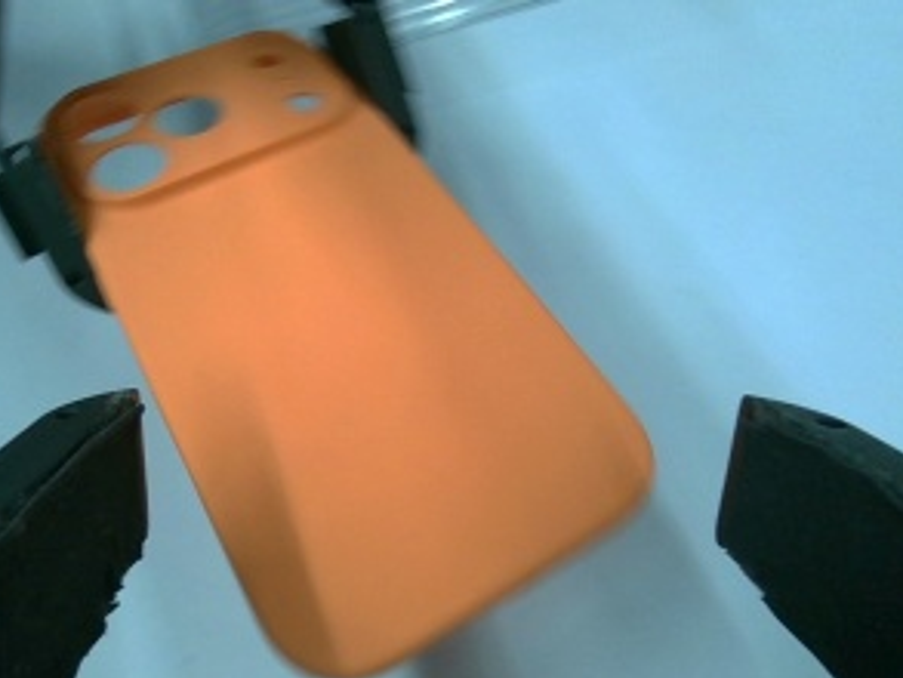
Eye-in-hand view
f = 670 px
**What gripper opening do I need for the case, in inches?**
approximately 2.8 in

